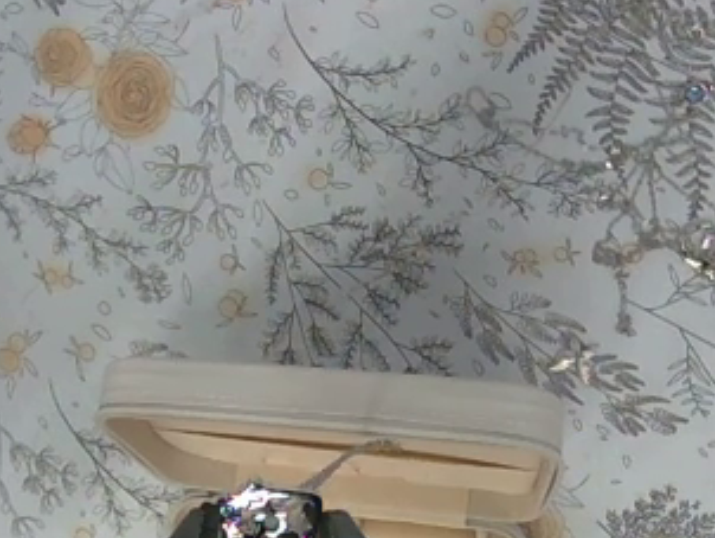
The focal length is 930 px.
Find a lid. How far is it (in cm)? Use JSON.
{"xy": [214, 427], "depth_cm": 31.7}
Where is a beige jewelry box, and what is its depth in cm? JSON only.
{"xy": [446, 501], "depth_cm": 37.8}
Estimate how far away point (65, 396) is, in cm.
44.6
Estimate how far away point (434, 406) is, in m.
0.287
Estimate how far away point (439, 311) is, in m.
0.399
